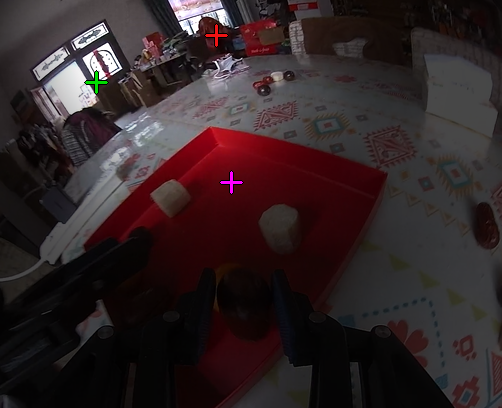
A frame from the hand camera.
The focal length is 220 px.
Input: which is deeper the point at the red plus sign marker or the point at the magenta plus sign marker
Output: point at the red plus sign marker
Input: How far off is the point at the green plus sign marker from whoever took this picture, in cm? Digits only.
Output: 333.6
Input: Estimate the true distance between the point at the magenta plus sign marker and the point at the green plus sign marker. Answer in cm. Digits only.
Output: 521.3
